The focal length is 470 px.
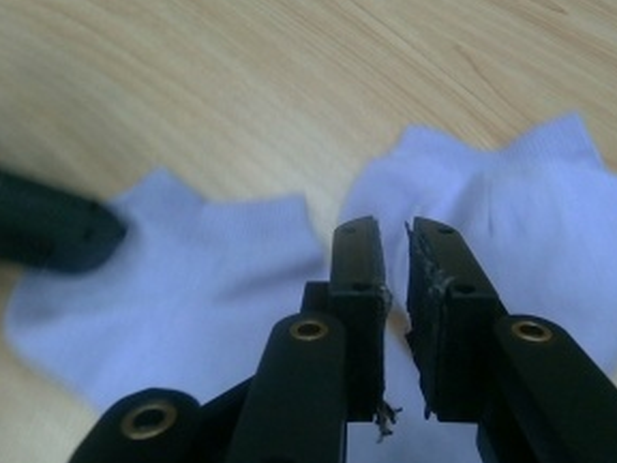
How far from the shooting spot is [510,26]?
0.707 feet

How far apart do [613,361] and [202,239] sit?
136 millimetres

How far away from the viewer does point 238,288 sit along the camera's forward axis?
15.1cm

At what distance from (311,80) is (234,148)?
48 mm

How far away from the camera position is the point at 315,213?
0.171 m

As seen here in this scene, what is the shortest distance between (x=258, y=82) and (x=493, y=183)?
11.0 centimetres

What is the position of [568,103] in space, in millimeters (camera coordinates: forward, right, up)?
(192, 112, 55)

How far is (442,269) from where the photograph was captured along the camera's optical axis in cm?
7.8

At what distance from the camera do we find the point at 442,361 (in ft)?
0.235

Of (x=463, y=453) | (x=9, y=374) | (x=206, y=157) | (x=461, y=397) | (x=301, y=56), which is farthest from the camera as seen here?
(x=301, y=56)

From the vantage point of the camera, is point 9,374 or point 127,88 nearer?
point 9,374

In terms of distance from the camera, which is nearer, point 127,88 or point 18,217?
point 18,217

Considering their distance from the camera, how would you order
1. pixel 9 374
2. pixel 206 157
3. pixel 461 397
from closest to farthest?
pixel 461 397 < pixel 9 374 < pixel 206 157

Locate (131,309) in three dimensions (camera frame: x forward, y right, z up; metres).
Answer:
(0.151, -0.055, -0.025)

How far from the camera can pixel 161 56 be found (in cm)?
21.2

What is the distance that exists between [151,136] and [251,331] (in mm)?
94

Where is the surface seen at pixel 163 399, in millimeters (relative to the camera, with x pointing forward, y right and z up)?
(61, -18, -22)

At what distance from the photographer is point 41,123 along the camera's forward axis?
0.196 meters

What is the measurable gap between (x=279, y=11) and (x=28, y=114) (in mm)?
118

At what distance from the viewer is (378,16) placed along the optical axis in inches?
8.68

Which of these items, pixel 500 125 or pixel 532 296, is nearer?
pixel 532 296

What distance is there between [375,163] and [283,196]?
0.118 ft

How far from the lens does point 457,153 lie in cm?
17.2
